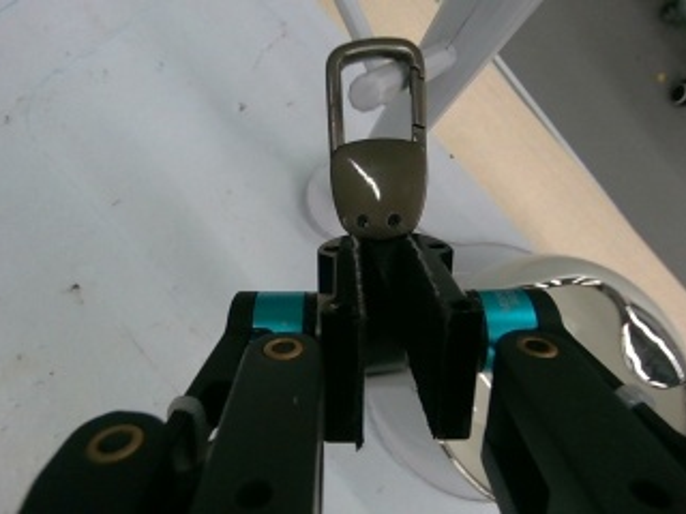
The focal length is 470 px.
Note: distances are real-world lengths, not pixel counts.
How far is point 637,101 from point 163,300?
134.3cm

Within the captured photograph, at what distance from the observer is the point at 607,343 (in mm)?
227

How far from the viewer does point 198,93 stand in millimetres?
308

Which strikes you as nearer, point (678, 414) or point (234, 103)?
point (678, 414)

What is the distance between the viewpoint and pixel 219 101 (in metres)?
0.31

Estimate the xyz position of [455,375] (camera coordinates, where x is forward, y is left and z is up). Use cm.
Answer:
(7.8, -1.9, -2.0)

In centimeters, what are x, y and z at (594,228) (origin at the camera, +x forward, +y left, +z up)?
(35.8, -19.2, 2.2)

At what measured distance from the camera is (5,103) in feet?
0.94

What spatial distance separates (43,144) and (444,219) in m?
0.27

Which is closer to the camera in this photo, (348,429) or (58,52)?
(348,429)

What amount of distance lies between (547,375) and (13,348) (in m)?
0.30

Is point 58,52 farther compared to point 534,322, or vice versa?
point 58,52

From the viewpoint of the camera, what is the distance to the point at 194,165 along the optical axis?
0.30m

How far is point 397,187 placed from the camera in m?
0.12

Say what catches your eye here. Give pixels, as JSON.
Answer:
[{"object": "short white peg", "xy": [371, 88]}, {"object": "clasp", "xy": [376, 138]}]

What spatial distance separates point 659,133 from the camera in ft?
3.97

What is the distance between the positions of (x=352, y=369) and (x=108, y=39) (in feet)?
1.05

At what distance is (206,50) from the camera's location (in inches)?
12.34
